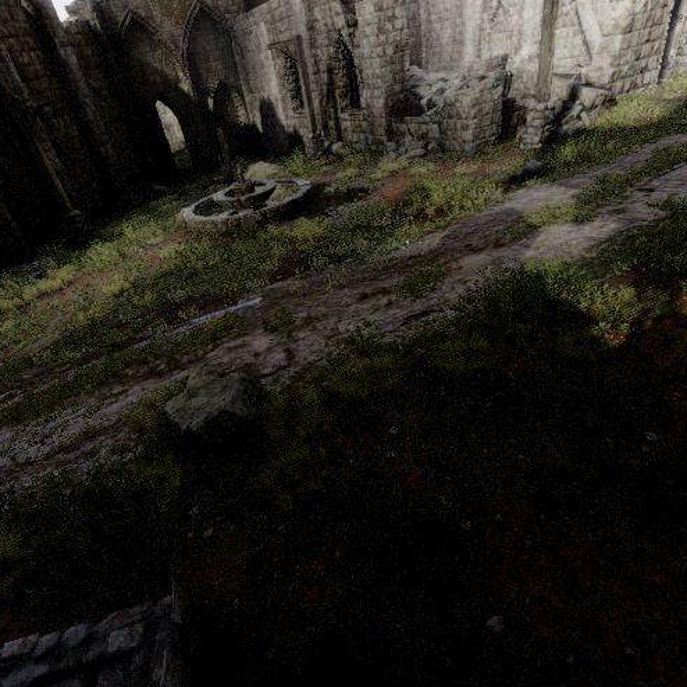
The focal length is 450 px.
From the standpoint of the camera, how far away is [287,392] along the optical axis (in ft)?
19.5

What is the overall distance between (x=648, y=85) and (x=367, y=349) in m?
19.3

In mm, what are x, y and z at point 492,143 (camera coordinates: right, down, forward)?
(4920, -6577, 15389)

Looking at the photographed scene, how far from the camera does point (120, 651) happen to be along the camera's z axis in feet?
9.62

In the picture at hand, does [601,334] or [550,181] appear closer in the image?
[601,334]

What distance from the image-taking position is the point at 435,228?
10.2 meters

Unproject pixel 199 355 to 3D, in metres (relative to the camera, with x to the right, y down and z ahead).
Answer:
(-2.51, 0.22, 7.61)

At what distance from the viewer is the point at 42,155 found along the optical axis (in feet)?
48.6

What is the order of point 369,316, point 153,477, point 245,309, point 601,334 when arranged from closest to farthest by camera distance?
point 153,477 < point 601,334 < point 369,316 < point 245,309

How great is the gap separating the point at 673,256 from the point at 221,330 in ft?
25.5

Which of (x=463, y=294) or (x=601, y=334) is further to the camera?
(x=463, y=294)

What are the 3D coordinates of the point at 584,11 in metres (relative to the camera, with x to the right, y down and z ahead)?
(12.13, -16.69, 24.03)

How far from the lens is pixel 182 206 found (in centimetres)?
1902

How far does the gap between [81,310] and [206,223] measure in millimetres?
4493

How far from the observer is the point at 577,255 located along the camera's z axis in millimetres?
8018

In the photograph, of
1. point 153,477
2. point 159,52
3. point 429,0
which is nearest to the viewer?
point 153,477

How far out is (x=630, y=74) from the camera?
17.7 meters

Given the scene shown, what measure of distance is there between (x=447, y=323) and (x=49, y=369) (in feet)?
23.8

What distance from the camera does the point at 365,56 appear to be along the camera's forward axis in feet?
58.4

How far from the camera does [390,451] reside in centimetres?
515

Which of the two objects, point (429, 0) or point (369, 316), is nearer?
point (369, 316)

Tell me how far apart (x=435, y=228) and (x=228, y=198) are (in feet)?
22.9

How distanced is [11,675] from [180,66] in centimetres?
3081
